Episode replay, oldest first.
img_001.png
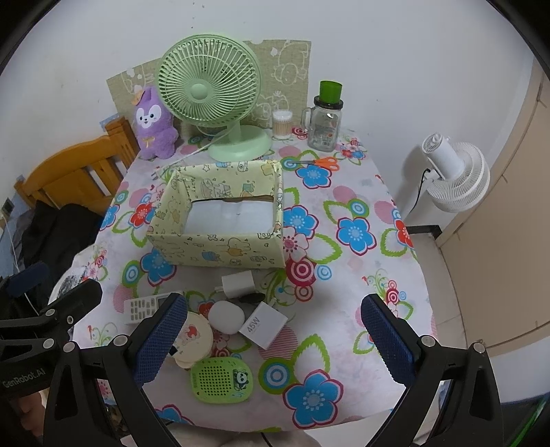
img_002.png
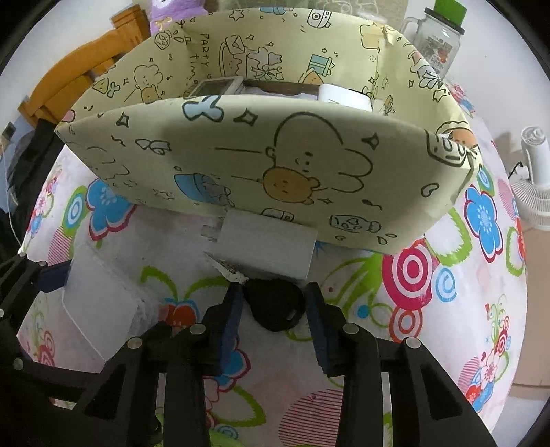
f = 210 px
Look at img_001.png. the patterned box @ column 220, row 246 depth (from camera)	27.5 cm
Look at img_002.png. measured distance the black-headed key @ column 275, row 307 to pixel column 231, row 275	3.1 cm
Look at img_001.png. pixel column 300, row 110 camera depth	54.5 cm
